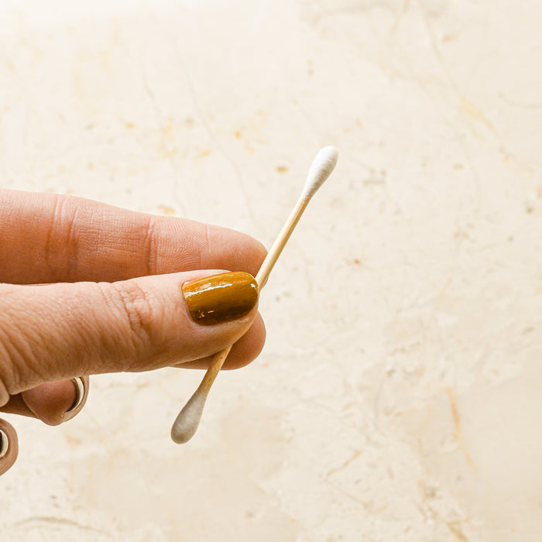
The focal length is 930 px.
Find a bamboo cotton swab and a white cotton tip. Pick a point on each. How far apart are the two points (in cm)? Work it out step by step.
Bamboo cotton swab: pixel (201, 392), depth ≈ 19.2 cm
White cotton tip: pixel (320, 170), depth ≈ 20.3 cm
Offset in the image plane ≈ 5.3 cm
Depth offset = 20.3 - 19.2 = 1.1 cm
Straight-line distance = √(offset in the image plane² + depth offset²) = √(5.3² + 1.1²) = 5.4 cm
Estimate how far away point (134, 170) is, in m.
0.270
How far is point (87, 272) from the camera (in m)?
0.230
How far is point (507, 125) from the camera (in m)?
0.270
